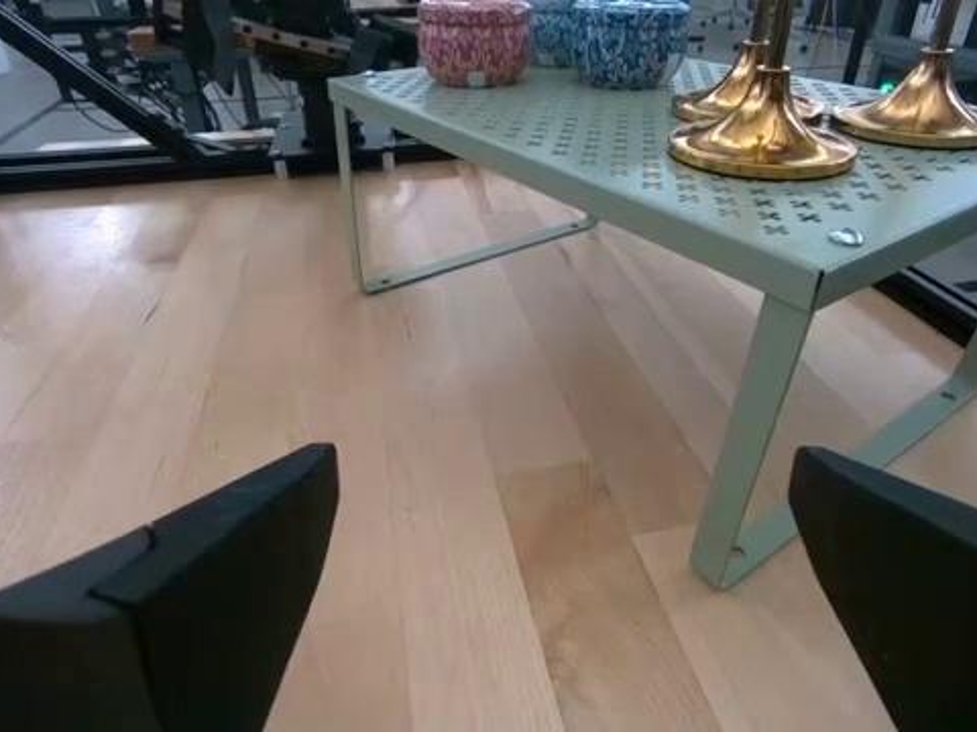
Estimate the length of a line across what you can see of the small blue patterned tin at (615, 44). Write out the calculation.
True span ≈ 5.9 cm
Endpoints: (575, 44), (684, 44)
Span in pixels = 684 − 575 = 109 px
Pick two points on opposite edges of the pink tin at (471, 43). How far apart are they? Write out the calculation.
True span ≈ 5.9 cm
Endpoints: (420, 43), (528, 43)
Span in pixels = 528 − 420 = 108 px
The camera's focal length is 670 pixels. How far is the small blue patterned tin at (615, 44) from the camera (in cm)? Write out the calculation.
Depth = focal length × true span / span in pixels = 670 × 5.9 / 109 = 36.3 cm
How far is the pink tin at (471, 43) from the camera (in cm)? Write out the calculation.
Depth = focal length × true span / span in pixels = 670 × 5.9 / 108 = 36.6 cm
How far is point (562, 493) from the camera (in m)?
0.292
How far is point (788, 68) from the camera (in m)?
0.236
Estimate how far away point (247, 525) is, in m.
0.077
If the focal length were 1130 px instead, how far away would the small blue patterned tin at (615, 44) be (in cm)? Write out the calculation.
Depth = focal length × true span / span in pixels = 1130 × 5.9 / 109 = 61.2 cm
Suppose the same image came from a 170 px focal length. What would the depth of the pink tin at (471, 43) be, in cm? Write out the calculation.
Depth = focal length × true span / span in pixels = 170 × 5.9 / 108 = 9.3 cm
